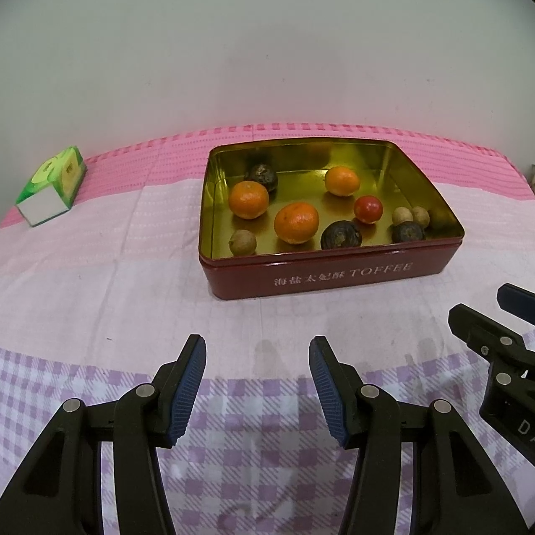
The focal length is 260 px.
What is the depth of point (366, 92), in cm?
33.4
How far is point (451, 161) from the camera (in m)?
0.327
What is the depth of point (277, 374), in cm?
17.8
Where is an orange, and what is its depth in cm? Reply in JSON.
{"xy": [297, 221], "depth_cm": 22.0}
